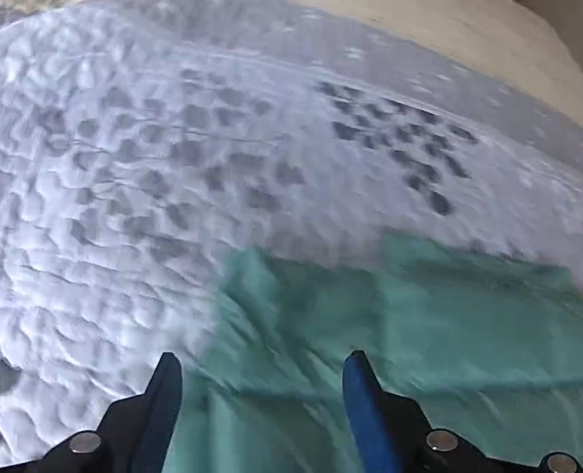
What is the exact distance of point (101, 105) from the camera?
31.3 cm

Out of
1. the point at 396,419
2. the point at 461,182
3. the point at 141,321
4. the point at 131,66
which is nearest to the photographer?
the point at 396,419

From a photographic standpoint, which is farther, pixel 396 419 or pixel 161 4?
pixel 161 4

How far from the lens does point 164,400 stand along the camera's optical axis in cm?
9.3

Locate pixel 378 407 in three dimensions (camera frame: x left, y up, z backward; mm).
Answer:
(-20, -38, -89)

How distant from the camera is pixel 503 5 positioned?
0.929 m

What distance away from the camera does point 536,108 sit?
0.571 meters

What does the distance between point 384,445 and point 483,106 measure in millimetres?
528

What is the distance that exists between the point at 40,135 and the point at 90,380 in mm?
193

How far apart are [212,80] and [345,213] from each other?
0.173m

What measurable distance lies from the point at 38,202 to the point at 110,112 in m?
0.101

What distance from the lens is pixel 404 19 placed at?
0.578 metres

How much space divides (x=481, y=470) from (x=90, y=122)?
336 mm

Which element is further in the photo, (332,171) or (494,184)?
(494,184)

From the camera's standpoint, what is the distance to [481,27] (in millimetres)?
711

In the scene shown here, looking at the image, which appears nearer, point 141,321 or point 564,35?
point 141,321

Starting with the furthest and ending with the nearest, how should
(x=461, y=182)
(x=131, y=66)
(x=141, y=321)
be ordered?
(x=461, y=182), (x=131, y=66), (x=141, y=321)

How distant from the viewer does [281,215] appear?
30.9cm

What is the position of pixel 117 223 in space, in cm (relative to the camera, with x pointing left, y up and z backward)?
(11.6, 0.9, -26.5)

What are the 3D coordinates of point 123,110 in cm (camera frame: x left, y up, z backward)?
(13.7, 10.6, -31.7)

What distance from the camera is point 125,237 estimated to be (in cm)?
26.2

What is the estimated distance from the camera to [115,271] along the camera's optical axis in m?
0.248

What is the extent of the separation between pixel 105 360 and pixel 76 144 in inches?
6.64
